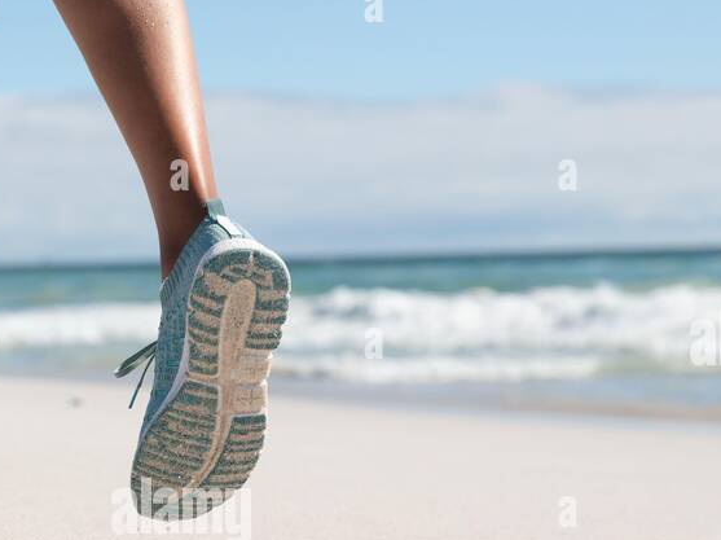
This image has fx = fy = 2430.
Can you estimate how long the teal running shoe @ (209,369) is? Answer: 0.25 m.
